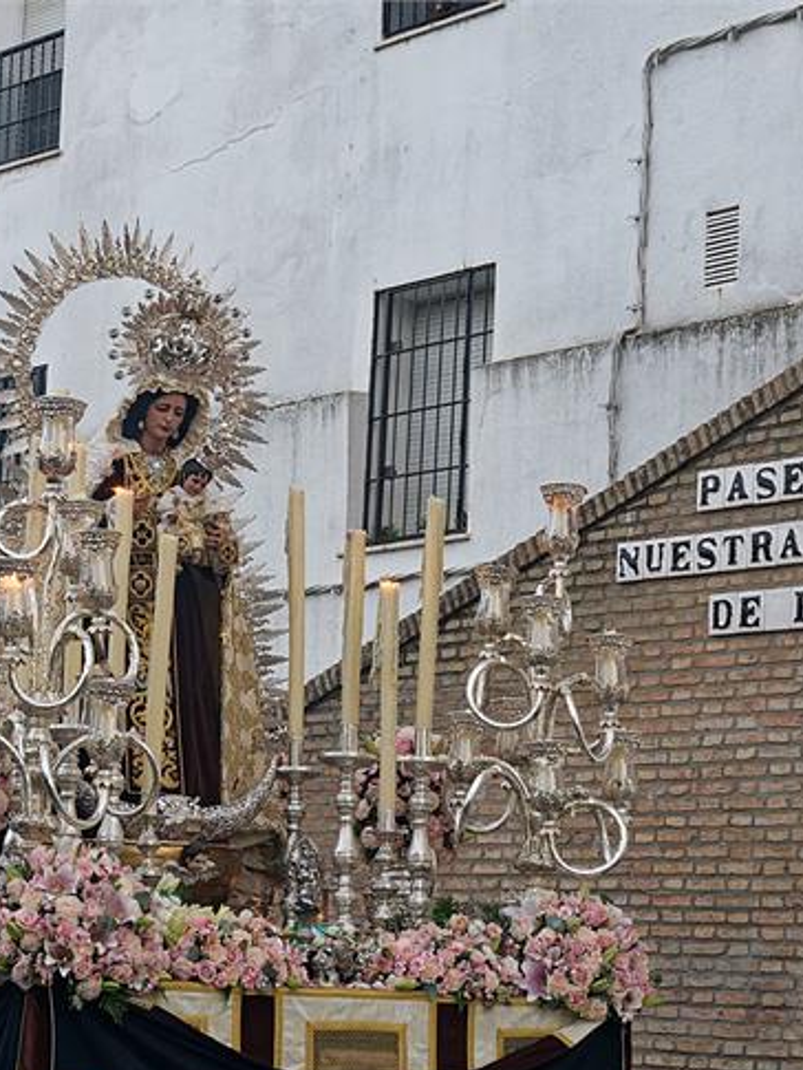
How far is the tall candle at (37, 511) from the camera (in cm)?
1082.0
